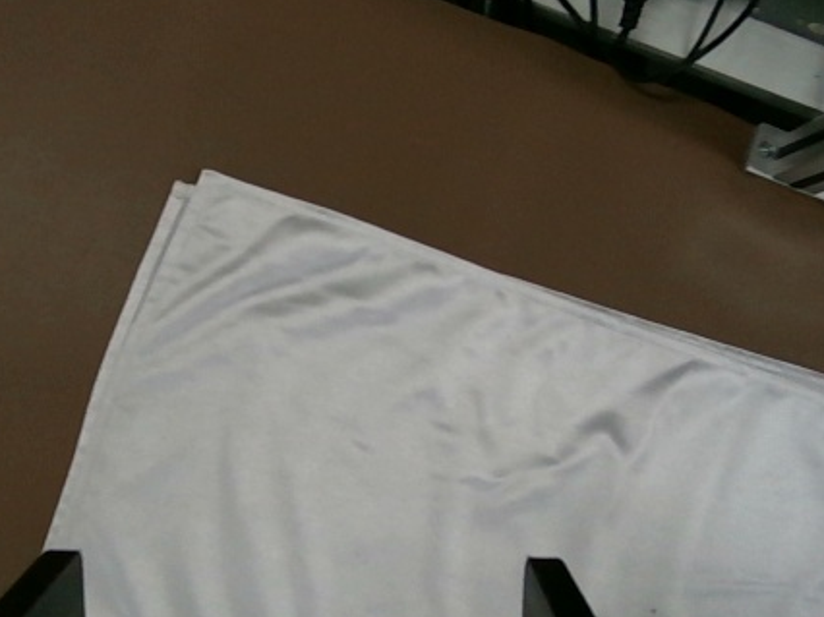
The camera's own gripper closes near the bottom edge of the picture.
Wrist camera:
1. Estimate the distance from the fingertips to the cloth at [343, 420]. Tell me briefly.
Close to 38.8 centimeters.
